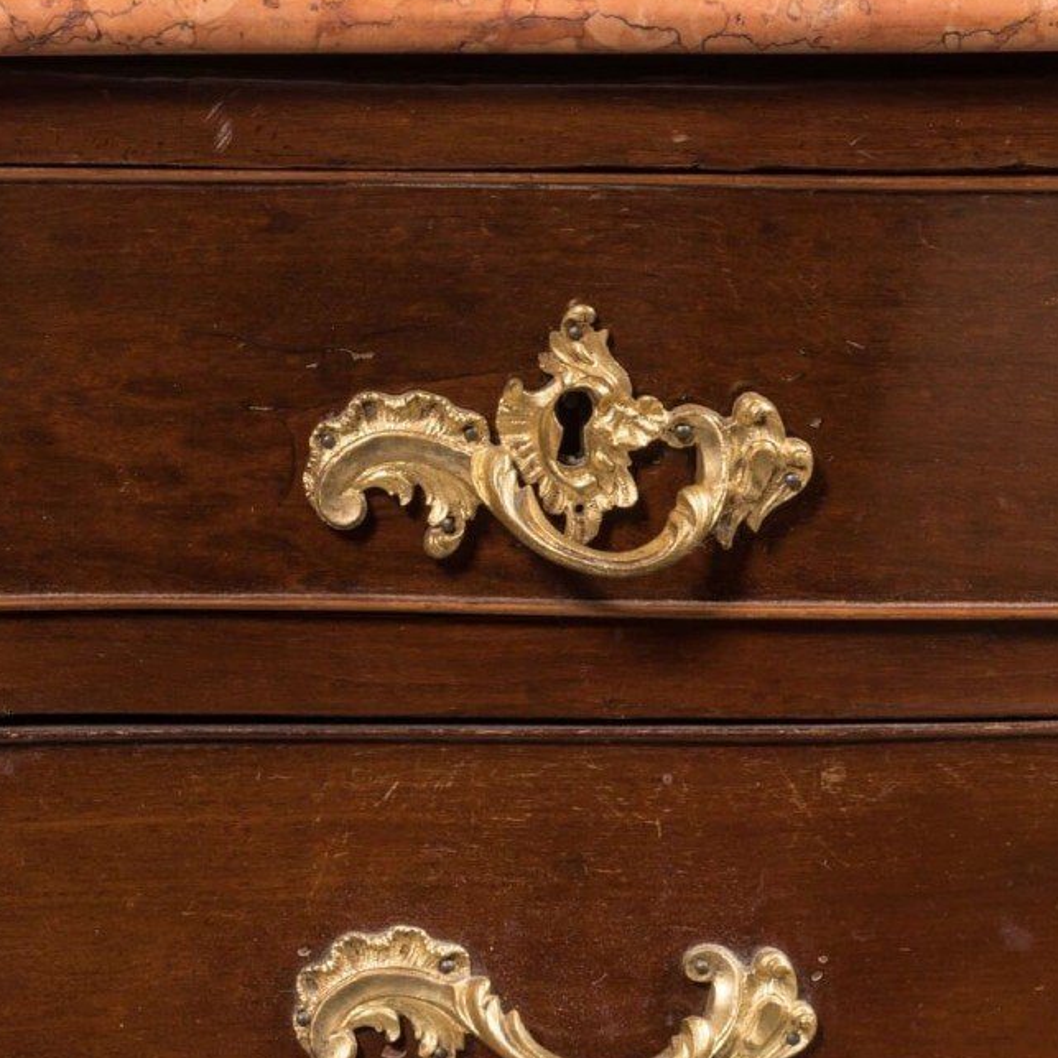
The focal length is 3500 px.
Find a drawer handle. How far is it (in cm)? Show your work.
Location: (469, 1009)
Opposite edges: (300, 1001), (816, 1029)
Apparent size = √((816 - 300)² + (1029 - 1001)²) = 517 px
True size ≈ 15.4 cm
Depth = focal length × true size / apparent size = 3500 × 15.4 / 517 = 104.3 cm
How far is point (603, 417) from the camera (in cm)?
97.8
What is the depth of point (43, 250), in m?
0.962
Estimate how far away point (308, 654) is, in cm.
101.5
